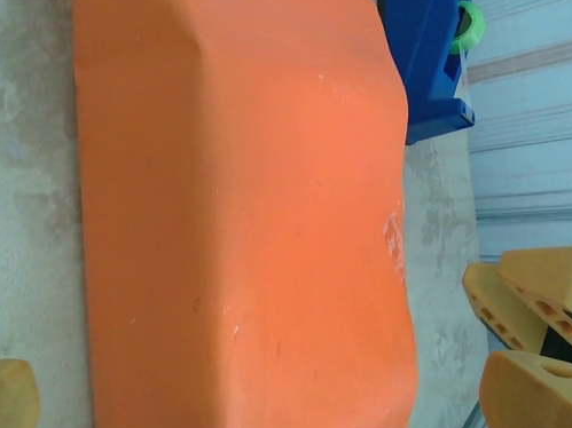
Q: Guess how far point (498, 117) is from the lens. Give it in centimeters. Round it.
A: 70 centimeters.
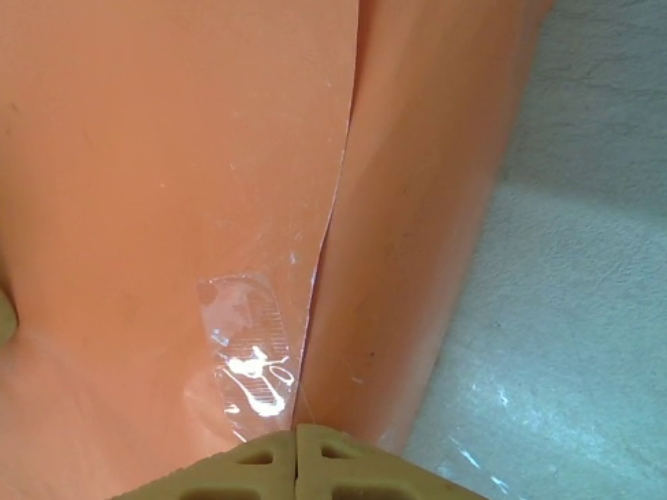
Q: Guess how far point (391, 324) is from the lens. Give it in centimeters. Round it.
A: 9 centimeters.
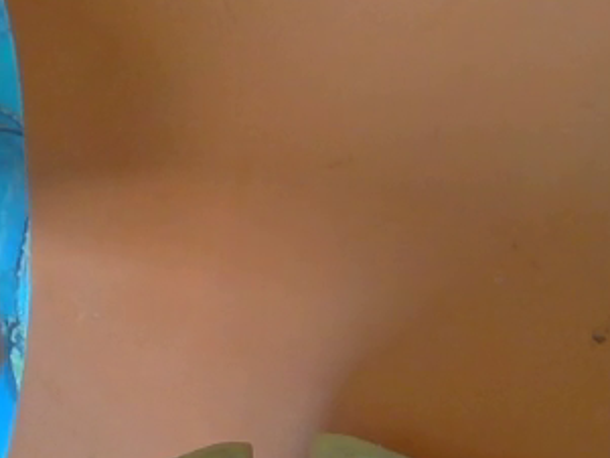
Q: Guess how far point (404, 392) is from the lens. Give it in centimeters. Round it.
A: 9 centimeters.
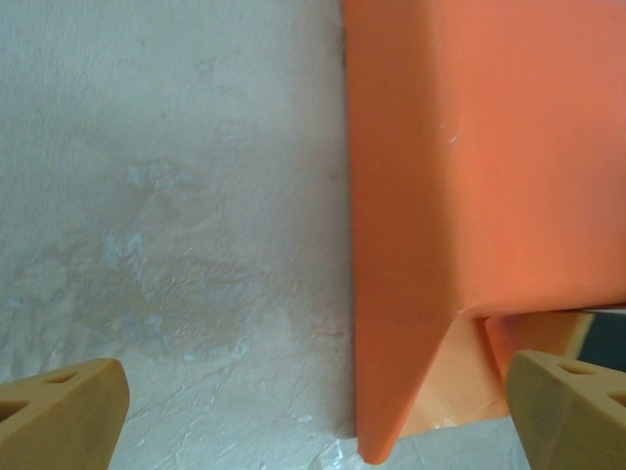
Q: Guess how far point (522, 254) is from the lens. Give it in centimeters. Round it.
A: 14 centimeters.
